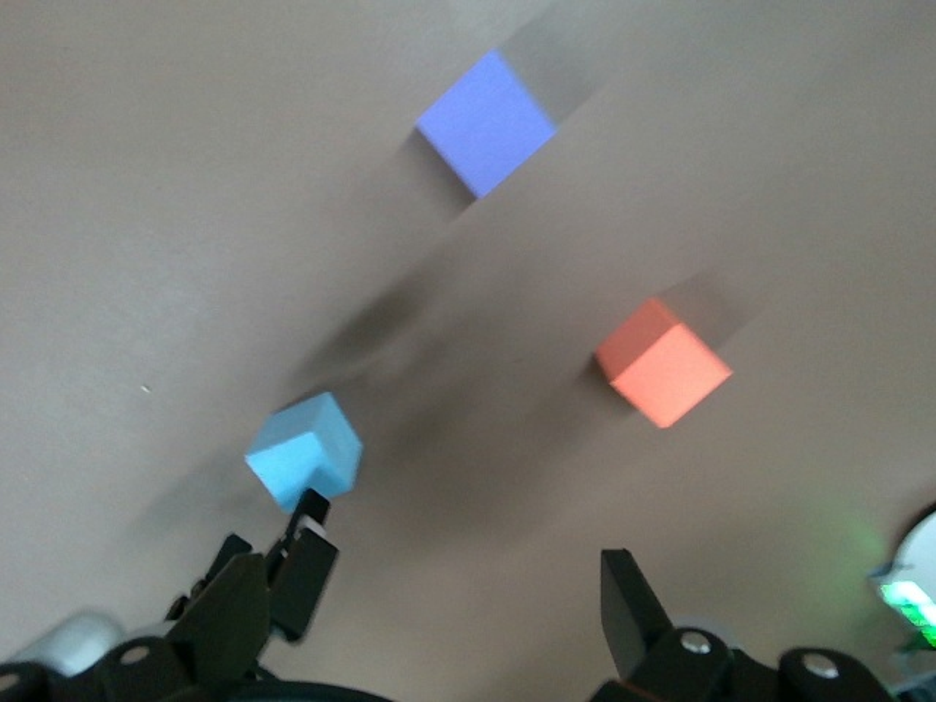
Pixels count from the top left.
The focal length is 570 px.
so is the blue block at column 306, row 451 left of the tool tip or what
yes
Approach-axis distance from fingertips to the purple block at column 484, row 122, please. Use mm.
185 mm
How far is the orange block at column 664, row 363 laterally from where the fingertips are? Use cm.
15.0 cm to the right
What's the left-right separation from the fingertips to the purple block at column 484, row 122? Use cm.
2.0 cm to the right
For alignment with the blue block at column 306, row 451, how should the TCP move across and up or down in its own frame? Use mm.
104 mm to the left, then 37 mm down
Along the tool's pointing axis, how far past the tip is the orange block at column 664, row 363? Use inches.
9.5 in
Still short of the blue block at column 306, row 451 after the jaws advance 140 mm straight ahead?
yes
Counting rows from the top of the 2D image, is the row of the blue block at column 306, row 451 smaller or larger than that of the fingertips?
smaller
